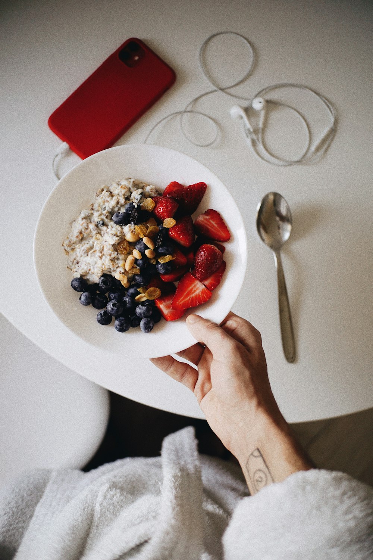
Query: In the real world, how wide is the sliced strawberry seen at (186, 195)? Use m. Number only.
Result: 0.029
Query: How long is the smartphone seen at (112, 98)? Use m. Number only.
Result: 0.155
Query: What is the longest measurement of the metal spoon seen at (275, 239)? Use m. Number only.
Result: 0.198
